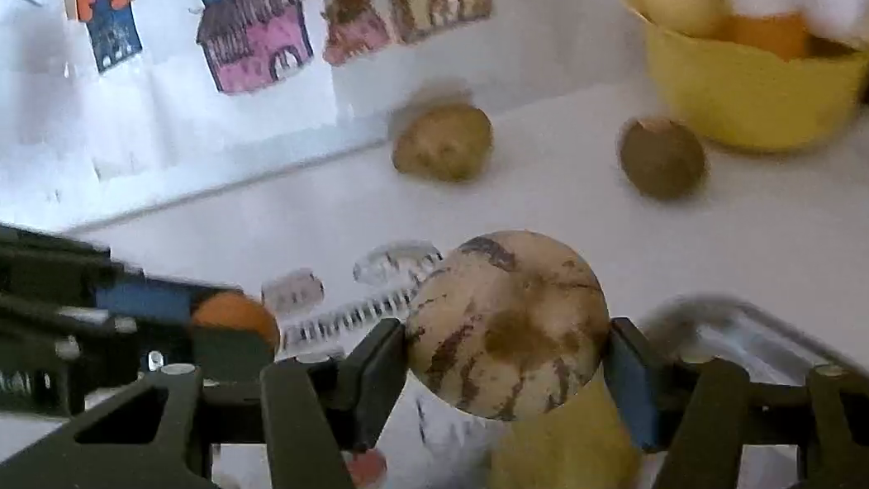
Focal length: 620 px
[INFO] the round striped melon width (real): 4.2 cm.
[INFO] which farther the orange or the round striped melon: The orange.
